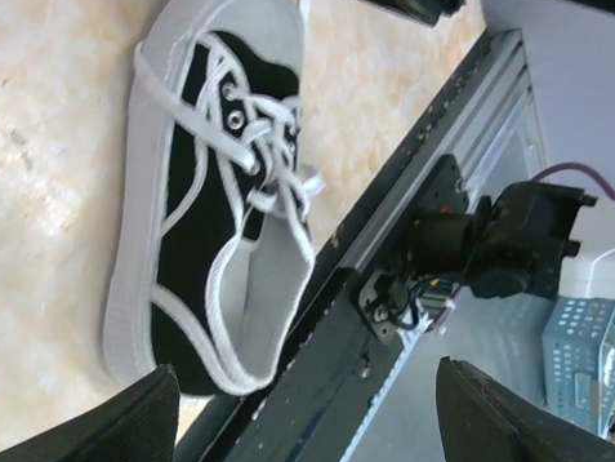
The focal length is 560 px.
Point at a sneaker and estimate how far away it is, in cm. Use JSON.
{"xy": [215, 244], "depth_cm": 27.2}
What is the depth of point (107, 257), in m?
0.305
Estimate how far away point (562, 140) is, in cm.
72.7
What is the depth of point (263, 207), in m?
0.290
